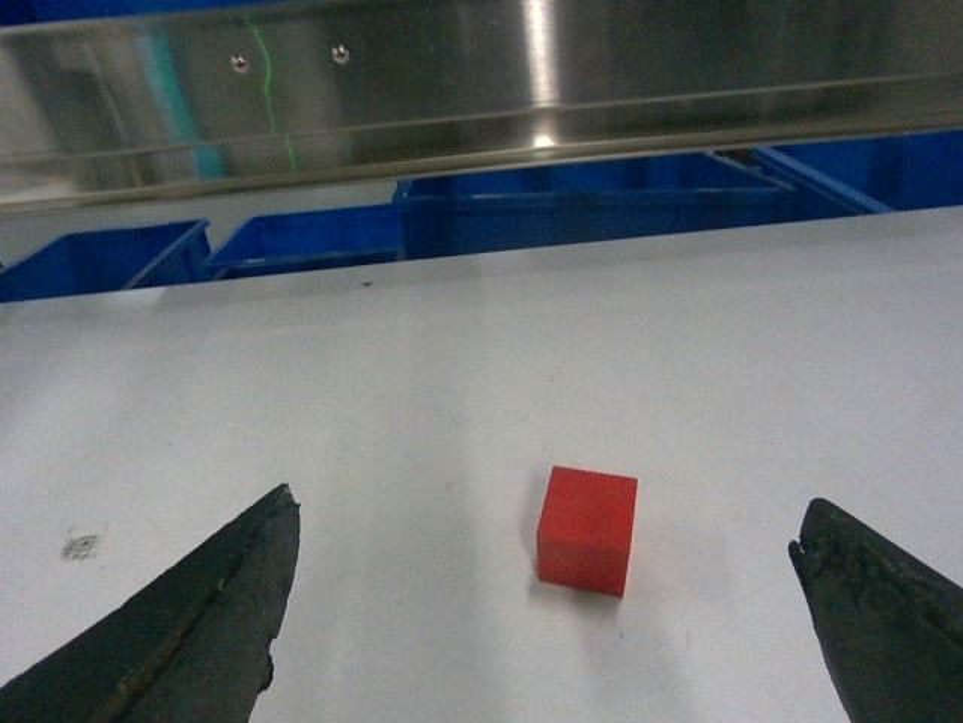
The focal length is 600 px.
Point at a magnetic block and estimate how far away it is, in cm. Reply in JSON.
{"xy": [587, 527], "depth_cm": 22.9}
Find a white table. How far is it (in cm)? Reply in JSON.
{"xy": [375, 422], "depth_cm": 33.3}
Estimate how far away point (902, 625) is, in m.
0.078
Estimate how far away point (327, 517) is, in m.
0.287
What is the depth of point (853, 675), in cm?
8.7
